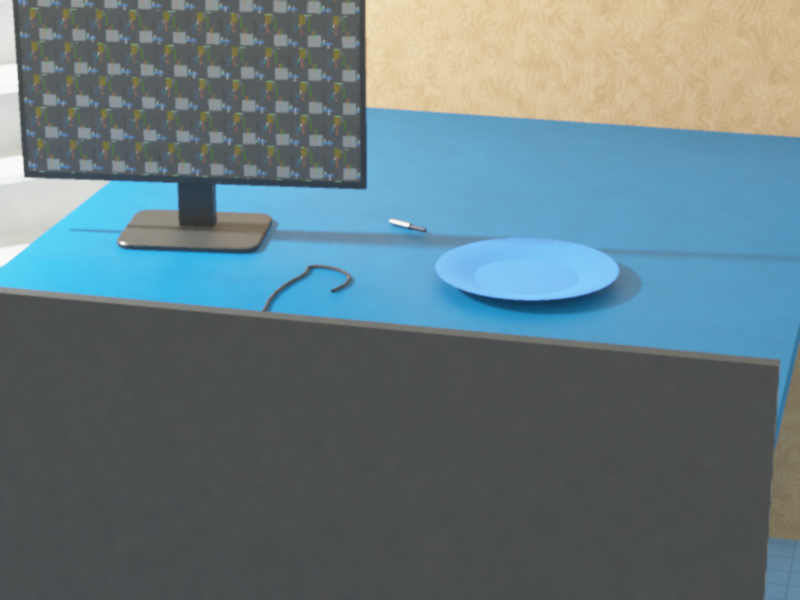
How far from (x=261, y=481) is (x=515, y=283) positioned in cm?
63.2

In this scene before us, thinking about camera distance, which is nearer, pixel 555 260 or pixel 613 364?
pixel 613 364

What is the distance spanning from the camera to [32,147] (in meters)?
3.313

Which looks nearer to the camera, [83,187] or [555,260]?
[555,260]

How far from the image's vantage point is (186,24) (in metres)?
3.217

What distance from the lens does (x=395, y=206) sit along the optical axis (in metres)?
3.466

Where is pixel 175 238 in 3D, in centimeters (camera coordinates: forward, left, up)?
(328.7, 34.2, 9.4)

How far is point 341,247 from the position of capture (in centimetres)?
327.8

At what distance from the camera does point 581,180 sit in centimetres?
359.6

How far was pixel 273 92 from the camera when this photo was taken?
127.52 inches

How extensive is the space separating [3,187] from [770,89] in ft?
5.465

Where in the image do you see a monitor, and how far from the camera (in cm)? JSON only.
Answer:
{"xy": [194, 104], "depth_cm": 326.0}

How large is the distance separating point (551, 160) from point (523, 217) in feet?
1.037

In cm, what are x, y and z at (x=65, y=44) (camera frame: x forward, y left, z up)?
(324.9, 50.4, 38.5)

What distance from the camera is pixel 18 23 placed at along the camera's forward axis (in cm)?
324.6

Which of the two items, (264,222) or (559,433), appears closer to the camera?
(559,433)

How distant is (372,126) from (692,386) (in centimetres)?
154.9

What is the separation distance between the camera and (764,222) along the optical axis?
339.0cm
